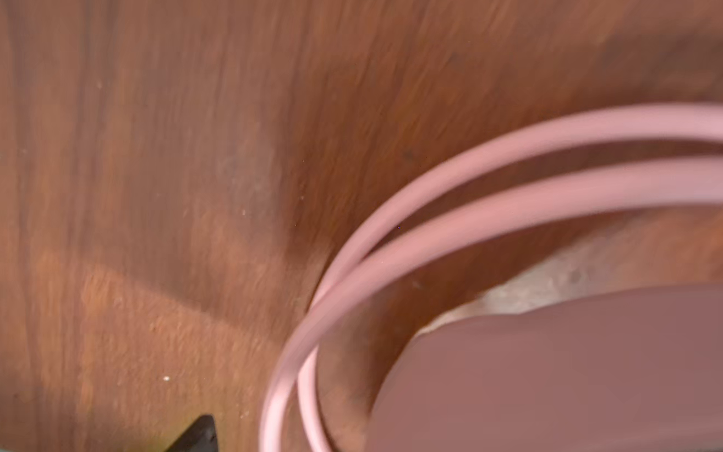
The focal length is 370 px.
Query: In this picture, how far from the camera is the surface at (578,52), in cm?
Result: It's about 7.8 centimetres away.
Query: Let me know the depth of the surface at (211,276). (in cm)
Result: I'd say 10.9 centimetres.
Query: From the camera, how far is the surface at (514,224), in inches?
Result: About 3.7 inches.
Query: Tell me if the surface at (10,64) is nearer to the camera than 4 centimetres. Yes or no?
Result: No.
